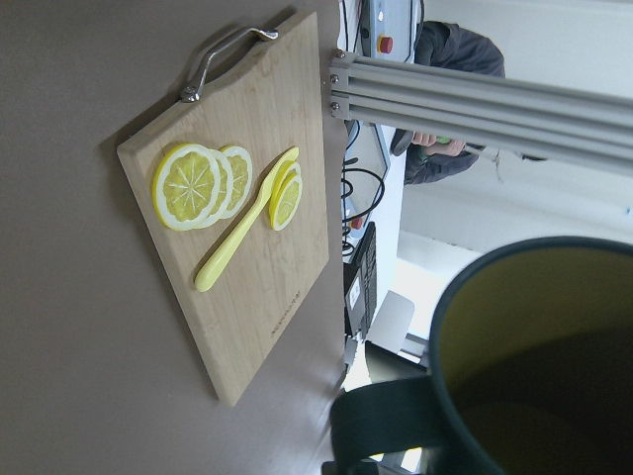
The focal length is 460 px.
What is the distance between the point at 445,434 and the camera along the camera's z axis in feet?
0.358

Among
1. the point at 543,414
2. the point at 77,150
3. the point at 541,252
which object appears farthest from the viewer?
the point at 77,150

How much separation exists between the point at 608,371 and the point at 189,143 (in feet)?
0.821

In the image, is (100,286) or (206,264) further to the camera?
(206,264)

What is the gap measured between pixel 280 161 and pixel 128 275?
171mm

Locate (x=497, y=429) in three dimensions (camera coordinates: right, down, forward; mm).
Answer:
(68, 71, 172)

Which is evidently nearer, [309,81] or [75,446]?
[75,446]

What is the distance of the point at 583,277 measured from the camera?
0.453 ft

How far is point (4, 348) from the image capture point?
242mm

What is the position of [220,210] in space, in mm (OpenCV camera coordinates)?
(-72, -22, 343)

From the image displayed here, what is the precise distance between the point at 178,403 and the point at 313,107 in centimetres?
30.9

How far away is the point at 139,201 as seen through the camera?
29.3cm

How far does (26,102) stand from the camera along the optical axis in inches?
8.48

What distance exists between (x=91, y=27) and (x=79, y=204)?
9.4 cm

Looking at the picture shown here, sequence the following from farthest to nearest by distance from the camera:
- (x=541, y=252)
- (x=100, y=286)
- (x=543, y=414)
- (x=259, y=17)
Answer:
(x=259, y=17), (x=100, y=286), (x=543, y=414), (x=541, y=252)

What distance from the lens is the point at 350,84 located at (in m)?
0.498

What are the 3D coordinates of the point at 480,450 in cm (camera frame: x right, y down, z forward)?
(3.5, 4.5, 9.8)

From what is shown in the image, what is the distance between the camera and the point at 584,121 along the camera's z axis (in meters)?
0.416

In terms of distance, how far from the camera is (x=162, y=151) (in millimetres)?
283

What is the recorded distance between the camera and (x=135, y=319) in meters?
0.330

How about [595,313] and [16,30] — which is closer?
[595,313]

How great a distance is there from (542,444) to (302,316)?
0.497 m

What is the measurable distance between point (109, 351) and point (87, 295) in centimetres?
5.3
